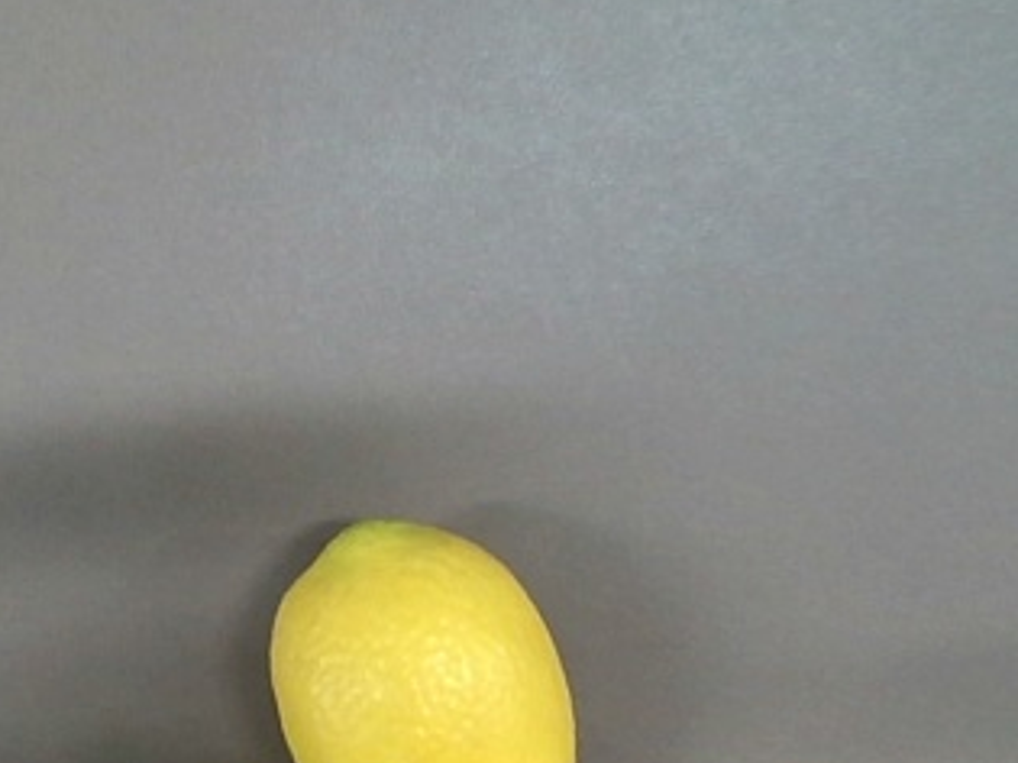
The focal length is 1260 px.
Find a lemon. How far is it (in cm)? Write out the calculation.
Pixel: (418, 674)
Edge pixels: (279, 701), (570, 701)
Span in the image = 570 − 279 = 291 px
Real span ≈ 6.4 cm
Depth = focal length × real span ÷ span in the image = 1260 × 6.4 ÷ 291 = 27.7 cm
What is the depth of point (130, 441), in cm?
30.6
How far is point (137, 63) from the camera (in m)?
0.29
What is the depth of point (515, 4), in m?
0.28
